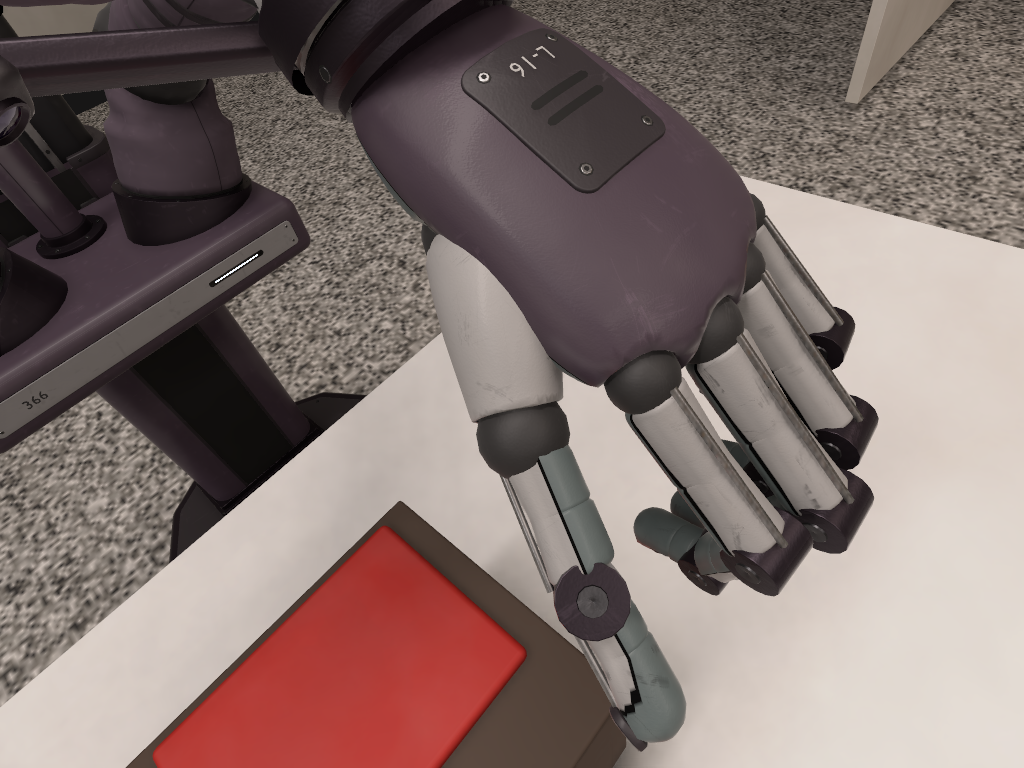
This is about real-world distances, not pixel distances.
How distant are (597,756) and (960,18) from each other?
12.461 ft

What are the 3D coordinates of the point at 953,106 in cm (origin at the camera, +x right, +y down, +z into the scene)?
(176.4, -110.9, 230.2)

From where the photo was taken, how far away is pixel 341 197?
2594mm

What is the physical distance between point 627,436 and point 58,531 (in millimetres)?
1819

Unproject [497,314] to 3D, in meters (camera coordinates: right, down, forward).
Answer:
(-0.003, -0.015, 0.128)

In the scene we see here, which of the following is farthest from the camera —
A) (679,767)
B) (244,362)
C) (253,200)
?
(244,362)

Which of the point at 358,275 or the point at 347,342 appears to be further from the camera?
the point at 358,275

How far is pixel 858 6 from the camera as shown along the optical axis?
9.955ft

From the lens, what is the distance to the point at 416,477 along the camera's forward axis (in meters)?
0.529

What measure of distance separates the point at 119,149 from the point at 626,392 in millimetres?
794

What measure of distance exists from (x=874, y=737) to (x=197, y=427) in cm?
115.3

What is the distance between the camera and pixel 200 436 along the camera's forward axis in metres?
1.145

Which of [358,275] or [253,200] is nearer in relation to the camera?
[253,200]

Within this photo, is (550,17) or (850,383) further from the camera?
(550,17)

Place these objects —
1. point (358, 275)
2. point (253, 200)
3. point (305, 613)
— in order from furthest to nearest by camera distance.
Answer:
1. point (358, 275)
2. point (253, 200)
3. point (305, 613)

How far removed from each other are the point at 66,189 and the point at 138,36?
2.970 feet

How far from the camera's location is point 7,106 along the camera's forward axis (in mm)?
114

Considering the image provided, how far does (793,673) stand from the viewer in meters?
0.383

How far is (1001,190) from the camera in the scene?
193.8 cm

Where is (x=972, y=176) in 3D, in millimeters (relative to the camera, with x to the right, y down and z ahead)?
(1605, -723, 2008)

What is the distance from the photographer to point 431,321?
1961mm

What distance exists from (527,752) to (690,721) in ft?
0.581

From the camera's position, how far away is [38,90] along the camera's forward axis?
121 mm
